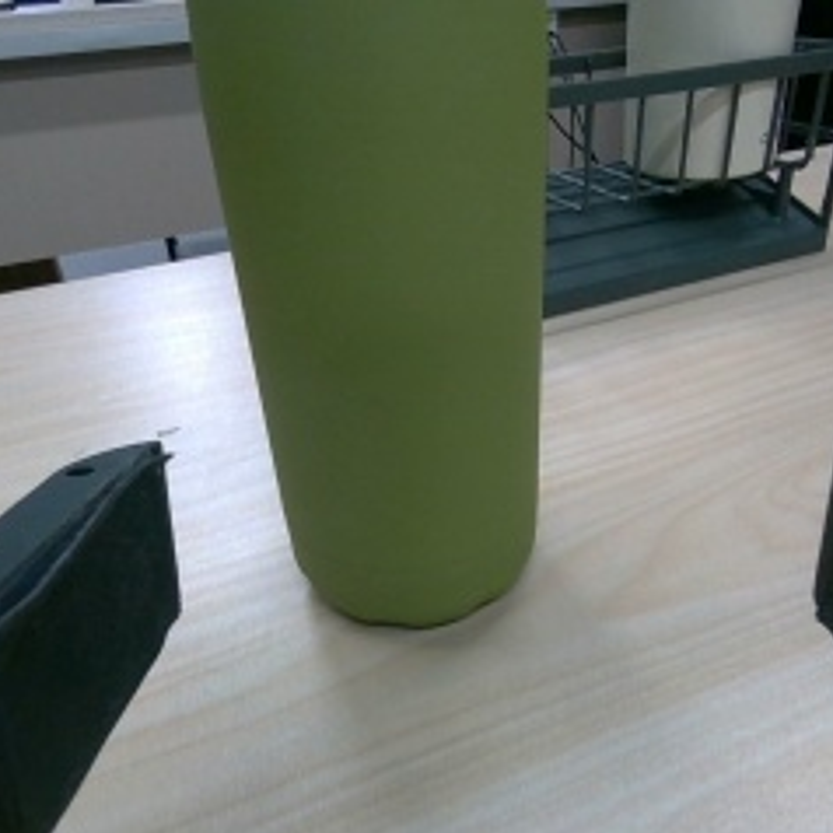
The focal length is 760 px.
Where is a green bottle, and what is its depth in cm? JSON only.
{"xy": [372, 96], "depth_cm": 13.1}
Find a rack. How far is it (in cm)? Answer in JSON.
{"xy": [645, 236], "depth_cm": 39.3}
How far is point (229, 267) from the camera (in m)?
0.451
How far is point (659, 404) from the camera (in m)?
0.292
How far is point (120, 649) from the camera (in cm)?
8.2
